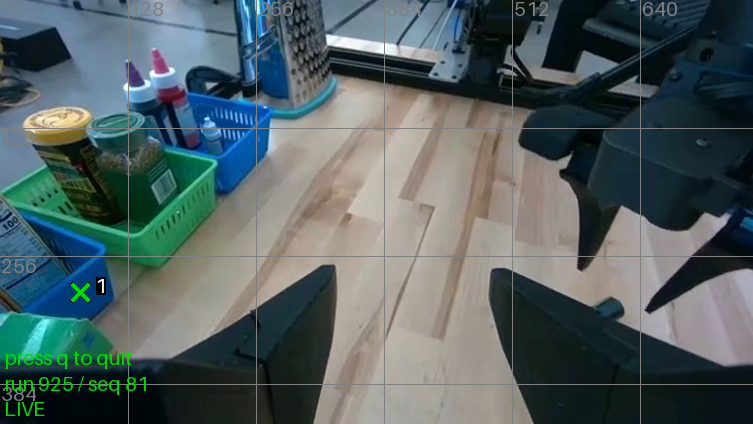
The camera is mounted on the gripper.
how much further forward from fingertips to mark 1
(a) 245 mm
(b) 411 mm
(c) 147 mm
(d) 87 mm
(c)

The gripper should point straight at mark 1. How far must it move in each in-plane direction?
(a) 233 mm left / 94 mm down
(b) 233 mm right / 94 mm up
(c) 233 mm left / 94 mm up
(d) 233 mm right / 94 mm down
(a)

